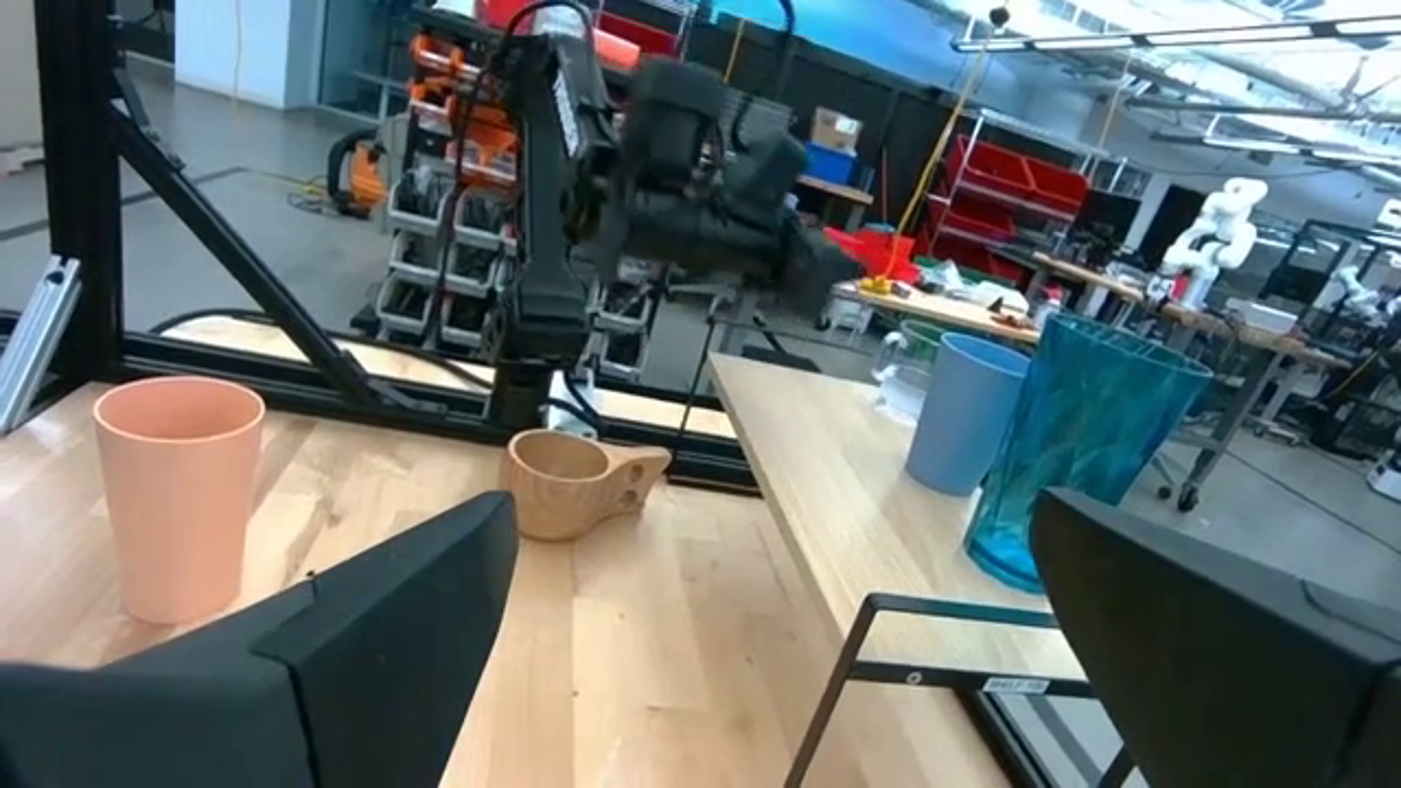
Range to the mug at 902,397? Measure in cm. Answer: 65.7 cm.
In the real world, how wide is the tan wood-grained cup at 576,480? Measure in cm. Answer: 8.3 cm.
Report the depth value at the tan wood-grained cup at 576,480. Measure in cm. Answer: 55.9 cm.
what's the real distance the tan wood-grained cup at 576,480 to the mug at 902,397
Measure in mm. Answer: 309 mm.
